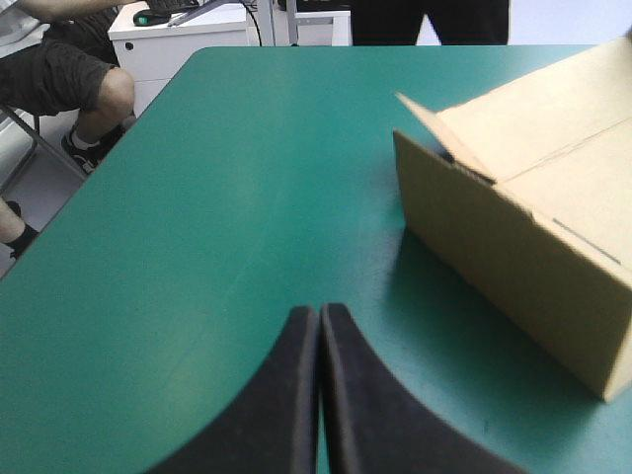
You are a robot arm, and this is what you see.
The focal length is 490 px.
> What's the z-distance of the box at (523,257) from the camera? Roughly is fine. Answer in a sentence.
The distance from the camera to the box at (523,257) is 0.28 m.
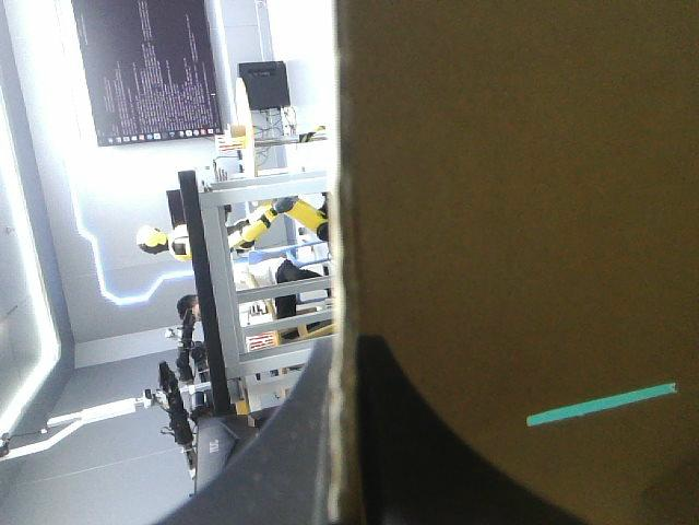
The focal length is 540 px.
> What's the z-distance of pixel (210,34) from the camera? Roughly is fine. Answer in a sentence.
The distance from the camera to pixel (210,34) is 4.23 m.
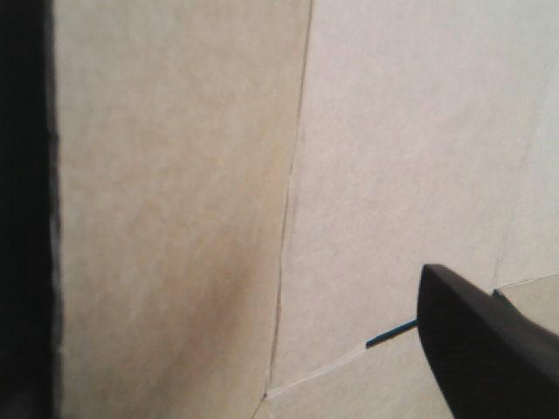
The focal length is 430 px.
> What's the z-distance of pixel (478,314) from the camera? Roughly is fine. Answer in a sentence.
The distance from the camera to pixel (478,314) is 0.09 m.
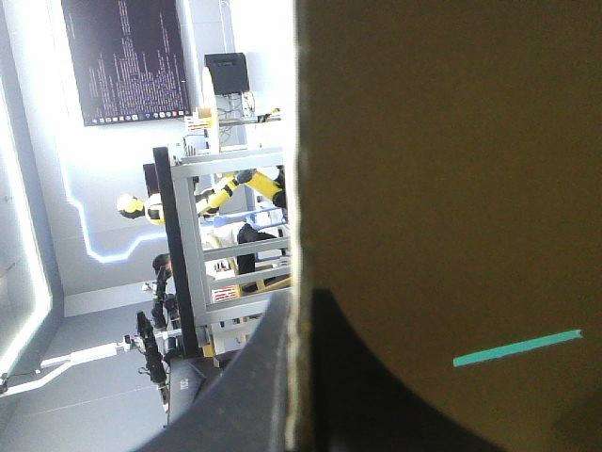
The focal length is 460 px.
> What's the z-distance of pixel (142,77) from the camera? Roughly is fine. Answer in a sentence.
The distance from the camera to pixel (142,77) is 4.26 m.
